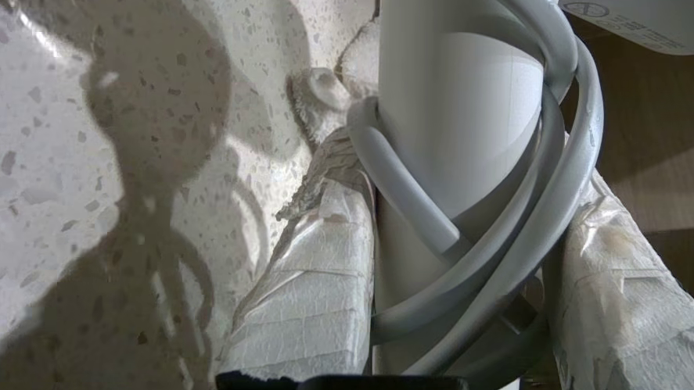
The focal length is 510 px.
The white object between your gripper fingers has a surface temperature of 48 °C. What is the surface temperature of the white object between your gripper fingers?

48 °C

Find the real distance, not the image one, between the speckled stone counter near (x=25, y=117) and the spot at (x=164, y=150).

The actual distance between the speckled stone counter near (x=25, y=117) and the spot at (x=164, y=150) is close to 53 mm.

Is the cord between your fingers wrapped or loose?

wrapped

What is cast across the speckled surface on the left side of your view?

shadow

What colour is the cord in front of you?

light grey

